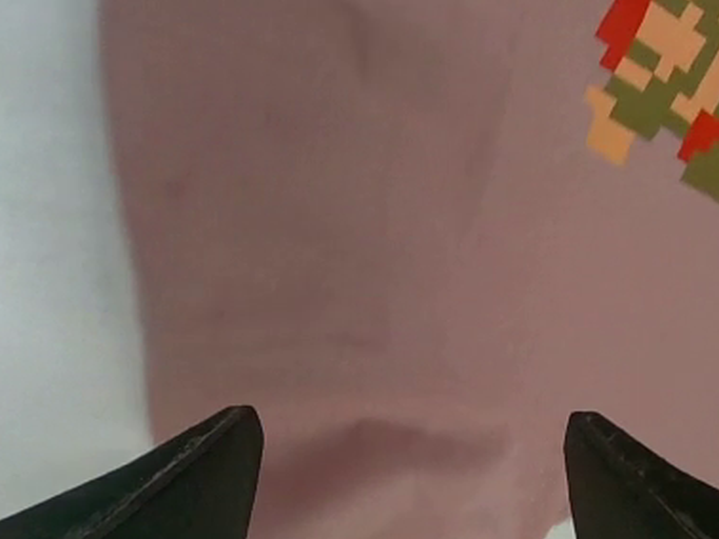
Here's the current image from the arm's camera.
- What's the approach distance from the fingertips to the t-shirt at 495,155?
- 131 millimeters.
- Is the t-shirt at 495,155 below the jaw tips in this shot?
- No.
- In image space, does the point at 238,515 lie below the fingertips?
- Yes.
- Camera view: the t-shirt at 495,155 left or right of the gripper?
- Right.
